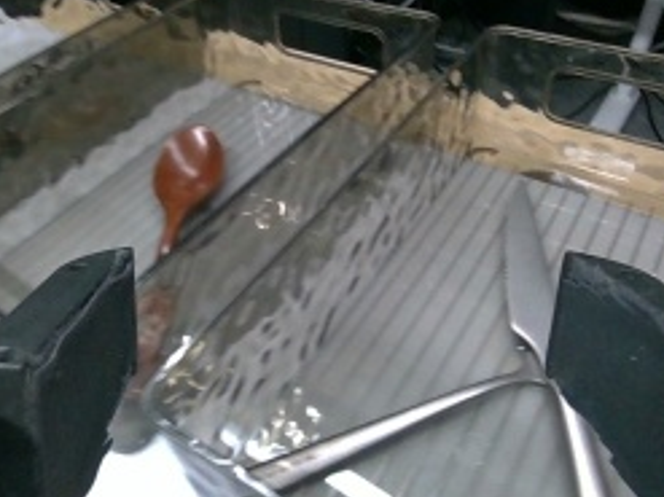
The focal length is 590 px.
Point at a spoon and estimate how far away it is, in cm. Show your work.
Pixel: (192, 159)
Opposite edges: (154, 192), (213, 192)
Span in the image = 213 - 154 = 59 px
Actual span ≈ 3.4 cm
Distance = focal length × actual span / span in the image = 590 × 3.4 / 59 = 34.0 cm
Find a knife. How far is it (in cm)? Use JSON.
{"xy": [528, 272], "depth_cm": 27.5}
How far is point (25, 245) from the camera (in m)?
0.33
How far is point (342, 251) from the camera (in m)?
0.24
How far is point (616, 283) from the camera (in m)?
0.08
